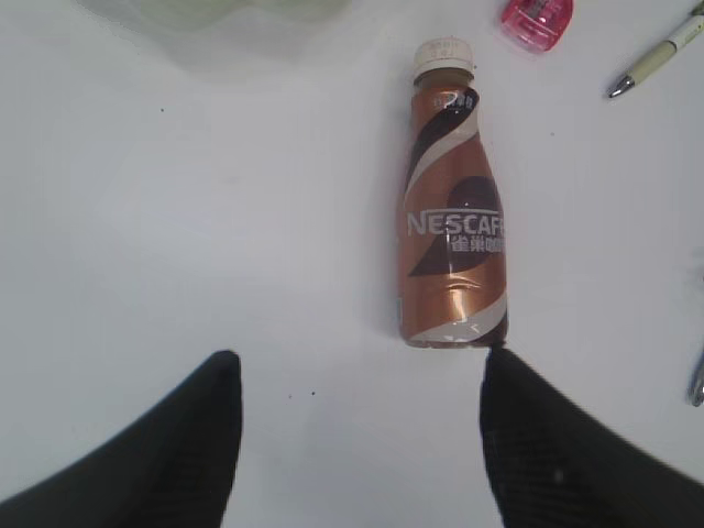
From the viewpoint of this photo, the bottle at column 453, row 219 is 26.8 centimetres away.
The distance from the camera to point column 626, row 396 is 33.6 centimetres.
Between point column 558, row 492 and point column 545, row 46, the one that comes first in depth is point column 558, row 492.
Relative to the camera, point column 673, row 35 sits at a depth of 35.0 centimetres.
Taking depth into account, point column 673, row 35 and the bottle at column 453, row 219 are 21.5 centimetres apart.
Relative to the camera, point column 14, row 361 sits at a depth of 28.2 centimetres.
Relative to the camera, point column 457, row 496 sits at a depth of 31.5 centimetres.
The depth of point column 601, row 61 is 34.9 centimetres.
